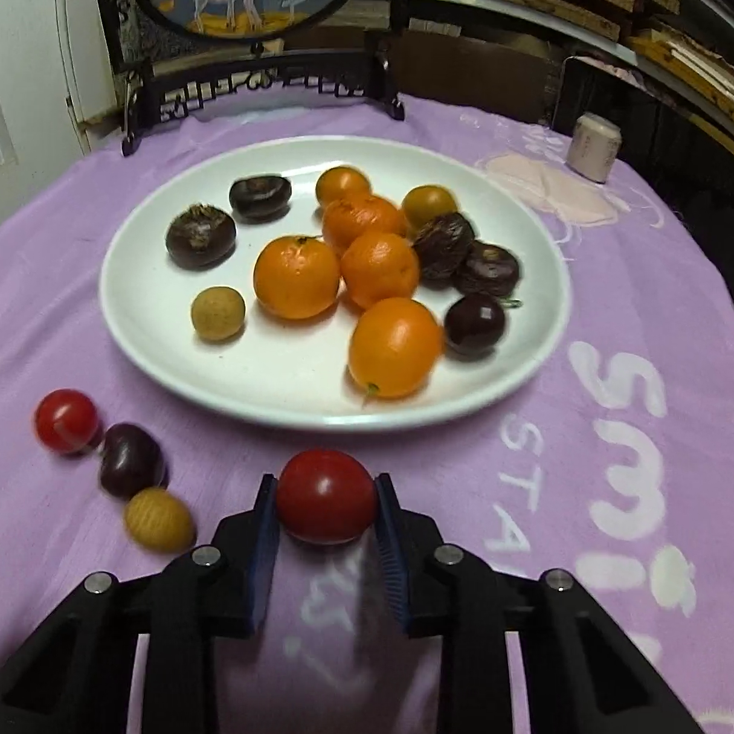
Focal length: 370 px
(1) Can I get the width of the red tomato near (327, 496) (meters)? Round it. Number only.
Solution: 0.03
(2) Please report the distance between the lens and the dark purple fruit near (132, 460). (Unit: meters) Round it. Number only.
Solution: 0.12
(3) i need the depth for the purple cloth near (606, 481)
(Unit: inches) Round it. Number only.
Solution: 5
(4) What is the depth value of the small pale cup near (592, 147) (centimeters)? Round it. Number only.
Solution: 30
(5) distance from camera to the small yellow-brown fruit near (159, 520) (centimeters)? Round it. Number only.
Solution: 11
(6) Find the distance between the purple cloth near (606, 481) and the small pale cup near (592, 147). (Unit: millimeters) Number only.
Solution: 439
